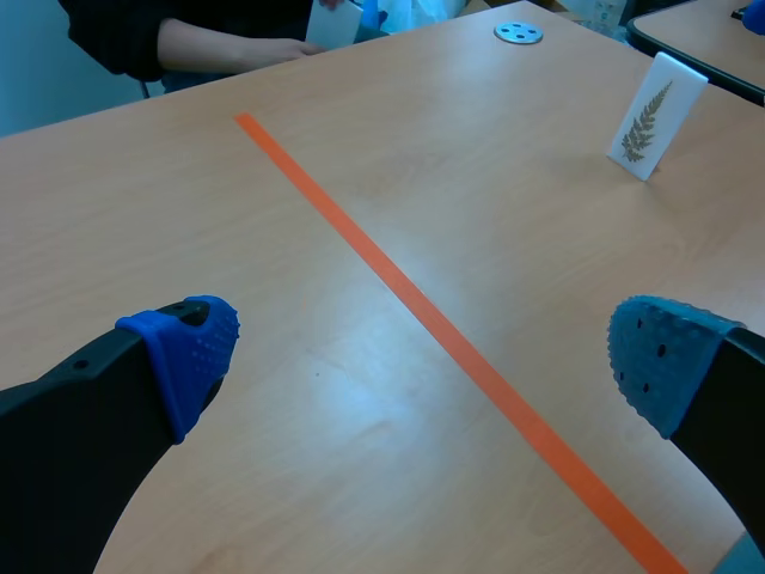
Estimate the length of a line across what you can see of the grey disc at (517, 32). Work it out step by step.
Physical size ≈ 7.6 cm
Opposite edges: (495, 32), (542, 32)
Apparent size = 542 - 495 = 47 px
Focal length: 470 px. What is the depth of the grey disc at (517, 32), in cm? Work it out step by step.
Distance from the camera = focal length × physical size / apparent size = 470 × 7.6 / 47 = 76.0 cm
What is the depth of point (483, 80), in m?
0.64
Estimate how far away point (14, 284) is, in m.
0.39
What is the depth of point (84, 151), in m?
0.50
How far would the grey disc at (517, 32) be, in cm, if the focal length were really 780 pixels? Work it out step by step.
Distance from the camera = focal length × physical size / apparent size = 780 × 7.6 / 47 = 126.1 cm
